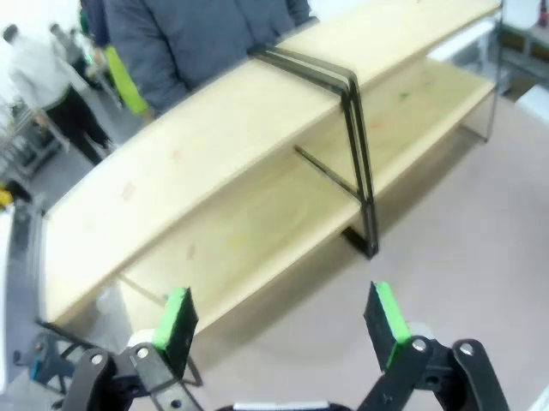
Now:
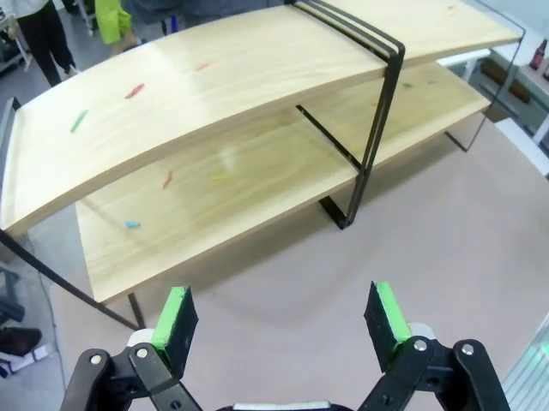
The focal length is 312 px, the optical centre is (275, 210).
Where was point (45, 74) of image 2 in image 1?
[85, 153]
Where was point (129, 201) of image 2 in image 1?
[160, 274]
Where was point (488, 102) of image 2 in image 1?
[492, 85]
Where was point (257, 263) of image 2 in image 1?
[293, 306]
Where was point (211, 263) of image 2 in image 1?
[251, 314]
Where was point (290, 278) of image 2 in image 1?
[326, 316]
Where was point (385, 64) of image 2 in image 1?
[339, 100]
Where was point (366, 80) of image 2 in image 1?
[325, 123]
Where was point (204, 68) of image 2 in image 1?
[178, 154]
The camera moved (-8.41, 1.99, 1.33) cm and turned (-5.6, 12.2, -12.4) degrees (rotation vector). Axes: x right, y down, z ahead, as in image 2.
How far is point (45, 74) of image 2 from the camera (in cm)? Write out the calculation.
Same point in image 1: (85, 153)
Lens distortion: too large to triangulate
Estimated depth ≈ 213.0 cm
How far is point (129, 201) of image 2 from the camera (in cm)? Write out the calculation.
Same point in image 1: (160, 274)
Lens distortion: too large to triangulate
Estimated depth ≈ 41.7 cm
